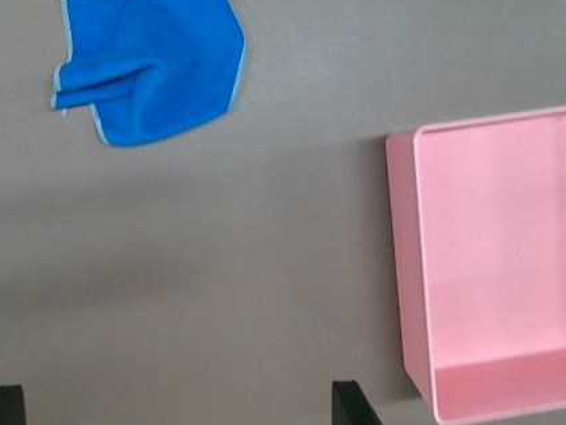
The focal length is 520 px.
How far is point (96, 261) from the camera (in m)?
0.611
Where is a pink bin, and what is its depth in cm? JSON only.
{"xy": [406, 266], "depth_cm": 58.6}
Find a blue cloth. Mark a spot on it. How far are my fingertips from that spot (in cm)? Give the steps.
Where the fingertips would meet: at (180, 390), depth ~ 16.4 cm
Blue cloth: at (152, 55), depth ~ 56.8 cm
Forward = object depth - fingertip depth = 56.8 - 16.4 = 40.4 cm
Right of the fingertips ~ -5.7 cm
Down from the fingertips ~ -21.7 cm
Straight-line distance = sqrt(forward**2 + right**2 + down**2) = sqrt(40.4**2 + (-5.7)**2 + (-21.7)**2) = 46.2 cm
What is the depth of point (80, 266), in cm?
61.1
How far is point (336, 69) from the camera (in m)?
0.591
